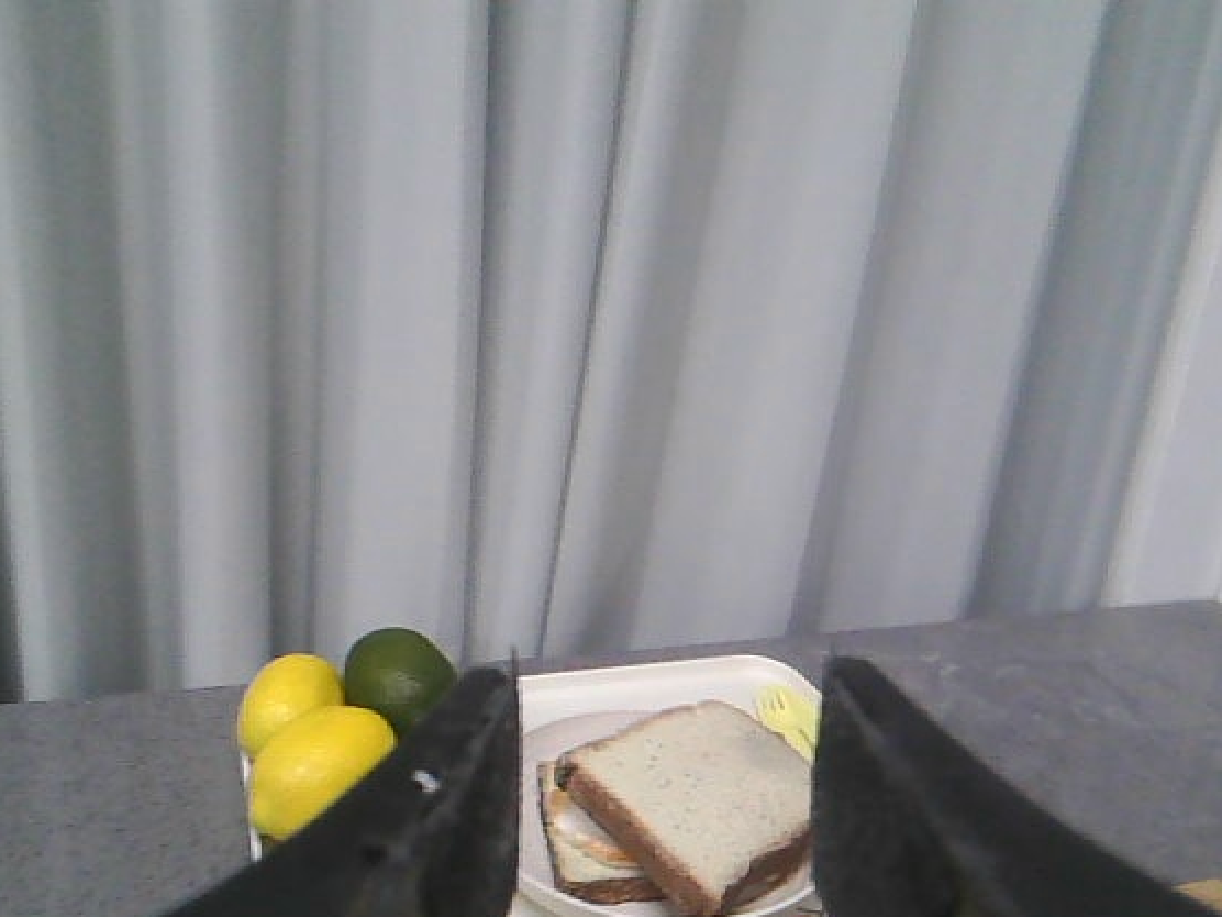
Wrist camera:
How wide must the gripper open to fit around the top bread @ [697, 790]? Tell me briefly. I'd put it at 11 centimetres.
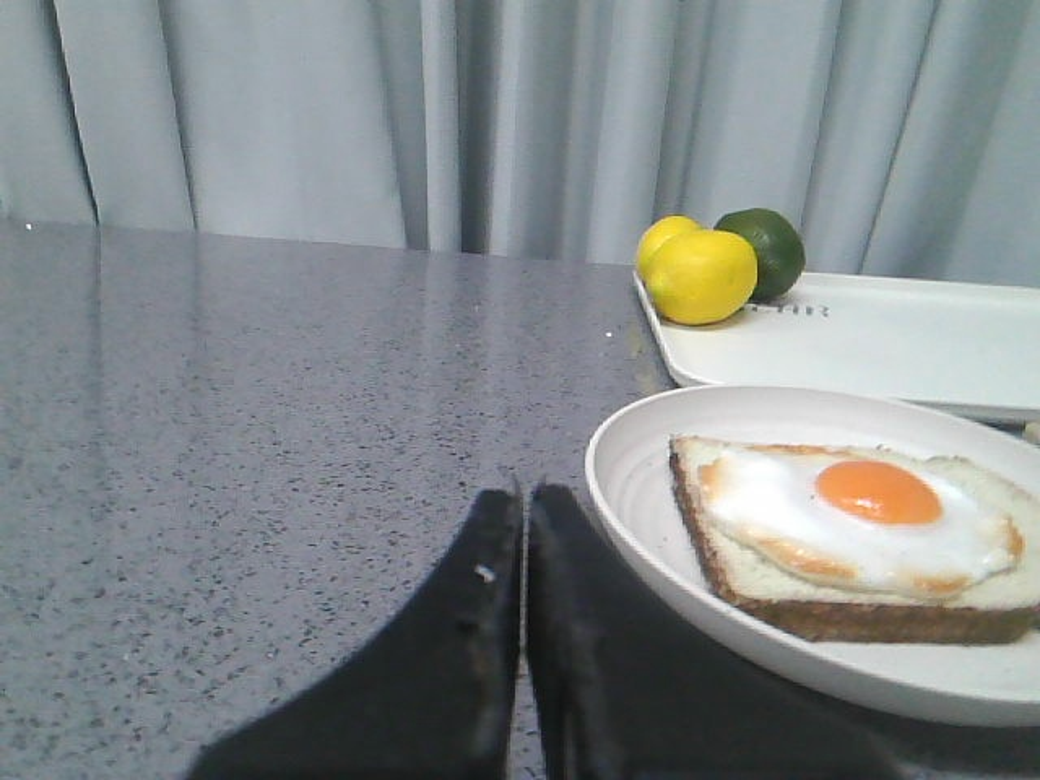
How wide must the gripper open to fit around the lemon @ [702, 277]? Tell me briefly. I'd put it at 7 centimetres.
